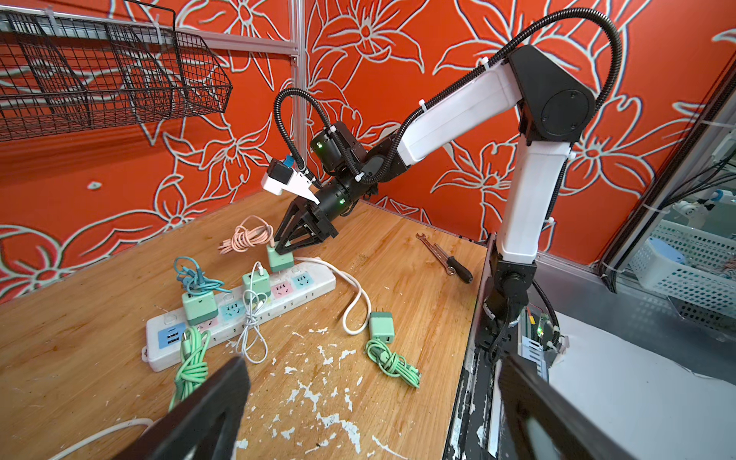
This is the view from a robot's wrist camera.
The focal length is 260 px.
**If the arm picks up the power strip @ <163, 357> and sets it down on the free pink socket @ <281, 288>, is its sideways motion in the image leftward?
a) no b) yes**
a)

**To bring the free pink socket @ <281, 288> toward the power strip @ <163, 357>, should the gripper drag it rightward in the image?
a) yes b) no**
b)

